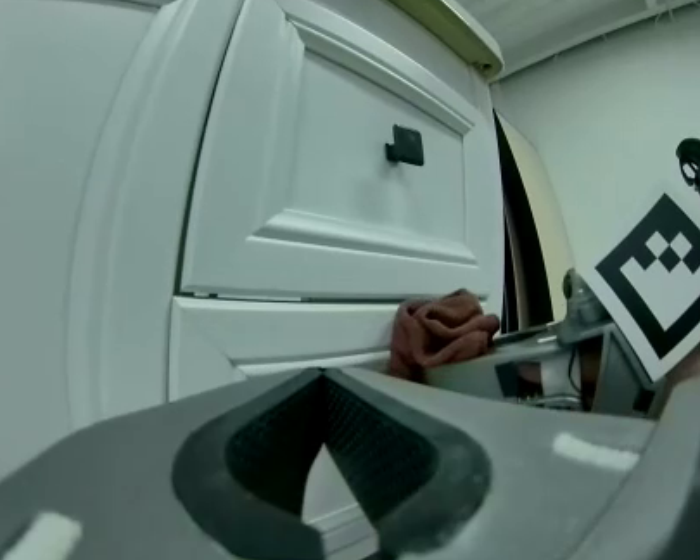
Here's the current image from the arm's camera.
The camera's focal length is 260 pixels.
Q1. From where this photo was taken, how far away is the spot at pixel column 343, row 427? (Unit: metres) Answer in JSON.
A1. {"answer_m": 0.099}

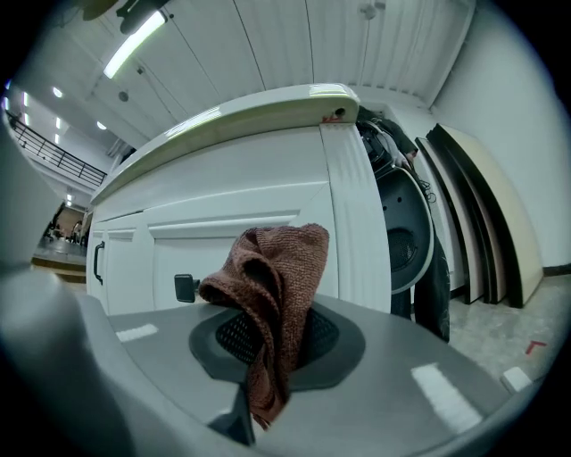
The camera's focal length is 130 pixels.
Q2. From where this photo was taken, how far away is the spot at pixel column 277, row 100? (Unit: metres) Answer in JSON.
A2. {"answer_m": 0.131}

